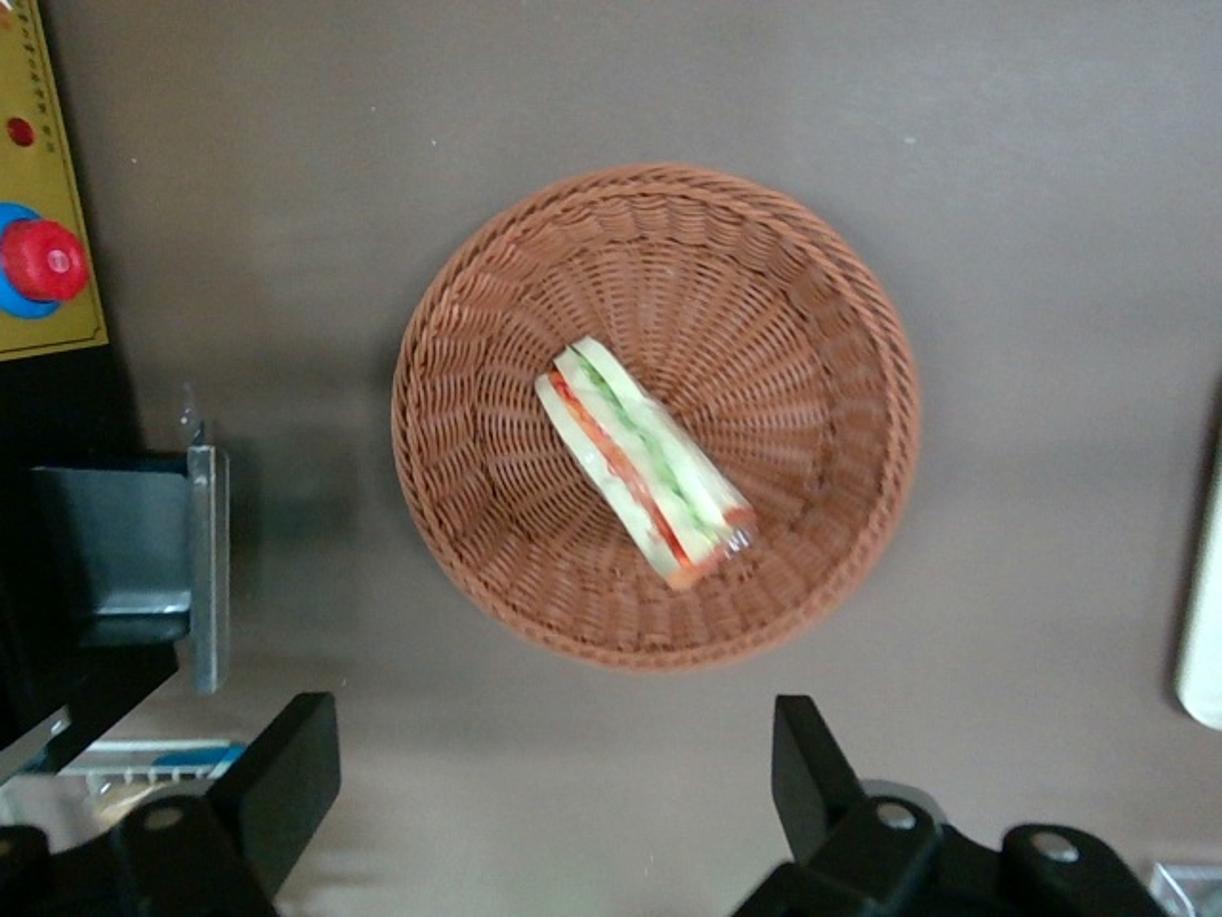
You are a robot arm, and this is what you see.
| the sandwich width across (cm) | 5.4 |
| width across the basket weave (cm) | 28.8 |
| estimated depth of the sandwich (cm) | 36.5 |
